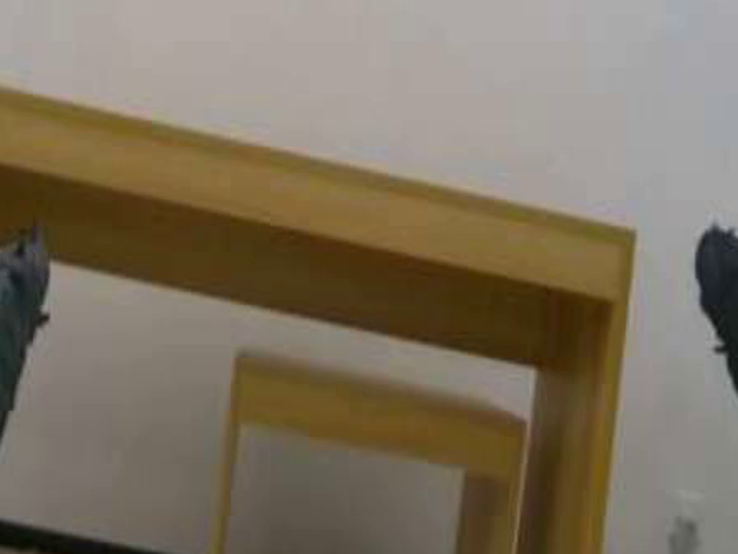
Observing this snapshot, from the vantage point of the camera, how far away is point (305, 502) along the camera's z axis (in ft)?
6.589

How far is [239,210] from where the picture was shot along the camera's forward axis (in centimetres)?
137.1

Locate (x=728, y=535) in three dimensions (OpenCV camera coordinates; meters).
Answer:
(0.928, 0.502, 2.144)

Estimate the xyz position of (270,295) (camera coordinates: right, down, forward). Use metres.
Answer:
(-0.214, 0.031, 1.705)

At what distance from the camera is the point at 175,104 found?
197.2 cm

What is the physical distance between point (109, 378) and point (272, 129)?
0.621 metres

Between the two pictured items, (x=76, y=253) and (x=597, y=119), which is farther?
(x=597, y=119)

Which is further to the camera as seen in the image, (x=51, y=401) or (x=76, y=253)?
(x=51, y=401)

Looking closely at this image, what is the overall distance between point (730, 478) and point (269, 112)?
1.389 meters

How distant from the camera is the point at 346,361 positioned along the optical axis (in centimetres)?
205.4

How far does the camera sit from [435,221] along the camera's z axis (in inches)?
55.82

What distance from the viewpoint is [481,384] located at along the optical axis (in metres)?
2.106

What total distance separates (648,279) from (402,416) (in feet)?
2.928

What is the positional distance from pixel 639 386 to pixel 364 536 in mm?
767

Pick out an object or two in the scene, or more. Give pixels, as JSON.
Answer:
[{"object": "wooden worktop", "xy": [242, 216]}]

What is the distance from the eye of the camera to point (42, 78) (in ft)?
6.328

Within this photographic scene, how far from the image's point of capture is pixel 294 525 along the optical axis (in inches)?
78.81

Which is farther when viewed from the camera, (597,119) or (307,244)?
(597,119)
